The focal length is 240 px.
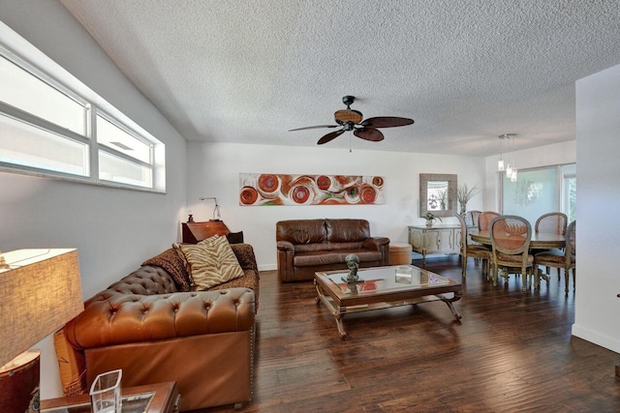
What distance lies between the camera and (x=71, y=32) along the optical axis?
1.46 metres

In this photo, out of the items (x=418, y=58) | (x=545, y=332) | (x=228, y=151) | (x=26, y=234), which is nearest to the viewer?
(x=26, y=234)

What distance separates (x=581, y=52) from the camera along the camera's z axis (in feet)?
6.00

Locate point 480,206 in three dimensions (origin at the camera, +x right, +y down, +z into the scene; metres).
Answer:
(4.14, 0.00, 5.97)

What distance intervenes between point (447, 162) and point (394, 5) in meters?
5.12

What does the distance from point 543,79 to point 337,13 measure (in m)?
2.12

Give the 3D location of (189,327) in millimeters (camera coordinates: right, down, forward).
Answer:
(-687, 690, 1395)

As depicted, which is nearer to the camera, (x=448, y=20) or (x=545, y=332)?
(x=448, y=20)

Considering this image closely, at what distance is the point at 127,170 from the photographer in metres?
2.41

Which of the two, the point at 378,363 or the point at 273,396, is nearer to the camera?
the point at 273,396

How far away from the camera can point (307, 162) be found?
192 inches

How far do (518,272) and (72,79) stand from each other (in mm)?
5306

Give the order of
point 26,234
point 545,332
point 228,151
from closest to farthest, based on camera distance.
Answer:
point 26,234 < point 545,332 < point 228,151

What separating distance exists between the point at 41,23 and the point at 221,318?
1.81 m

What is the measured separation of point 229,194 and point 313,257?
1970 millimetres

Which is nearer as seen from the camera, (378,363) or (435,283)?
(378,363)

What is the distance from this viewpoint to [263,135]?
13.3ft

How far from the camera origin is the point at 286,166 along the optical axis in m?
4.77

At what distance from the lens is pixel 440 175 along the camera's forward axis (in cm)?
564

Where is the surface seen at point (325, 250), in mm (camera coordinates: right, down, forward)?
(281, 784, 4309)

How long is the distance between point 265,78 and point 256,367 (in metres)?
2.42

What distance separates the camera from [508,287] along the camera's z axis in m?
3.54

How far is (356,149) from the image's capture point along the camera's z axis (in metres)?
5.09
